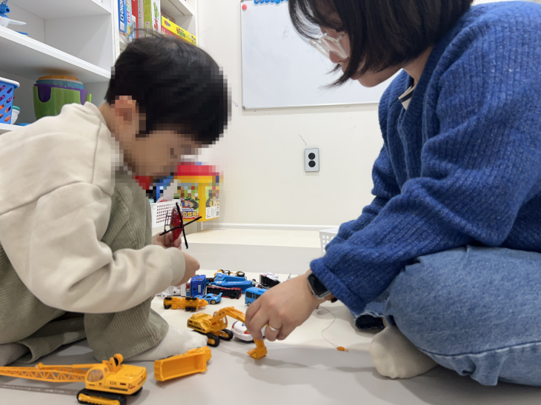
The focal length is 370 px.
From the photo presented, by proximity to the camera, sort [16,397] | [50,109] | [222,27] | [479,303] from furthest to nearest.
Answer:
1. [222,27]
2. [50,109]
3. [16,397]
4. [479,303]

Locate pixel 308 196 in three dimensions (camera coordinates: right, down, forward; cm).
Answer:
(21, -3, 198)

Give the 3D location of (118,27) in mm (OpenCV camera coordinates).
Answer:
(-558, -641, 1352)

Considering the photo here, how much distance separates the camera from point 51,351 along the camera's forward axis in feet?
1.93

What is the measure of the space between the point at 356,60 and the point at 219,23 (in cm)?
175

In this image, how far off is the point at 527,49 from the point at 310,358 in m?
0.50

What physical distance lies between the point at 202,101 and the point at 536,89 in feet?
1.32

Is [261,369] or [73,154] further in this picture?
[261,369]

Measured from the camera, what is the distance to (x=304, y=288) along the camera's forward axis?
0.50 m

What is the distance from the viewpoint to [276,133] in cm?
199

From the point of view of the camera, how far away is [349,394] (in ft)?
1.56

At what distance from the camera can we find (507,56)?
0.42 m

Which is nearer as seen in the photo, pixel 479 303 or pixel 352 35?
pixel 479 303

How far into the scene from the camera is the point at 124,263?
46 cm

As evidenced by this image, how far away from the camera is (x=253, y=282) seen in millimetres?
942

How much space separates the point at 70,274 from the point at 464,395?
50cm

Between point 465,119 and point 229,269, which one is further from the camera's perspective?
point 229,269

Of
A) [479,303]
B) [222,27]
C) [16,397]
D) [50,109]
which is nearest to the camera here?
[479,303]

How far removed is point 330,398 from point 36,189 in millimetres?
438

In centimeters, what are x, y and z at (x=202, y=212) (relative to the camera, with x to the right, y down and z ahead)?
(-34, 5, 182)

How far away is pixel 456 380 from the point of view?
498 mm

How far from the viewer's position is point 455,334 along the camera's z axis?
41 centimetres

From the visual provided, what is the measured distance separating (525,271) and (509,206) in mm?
75
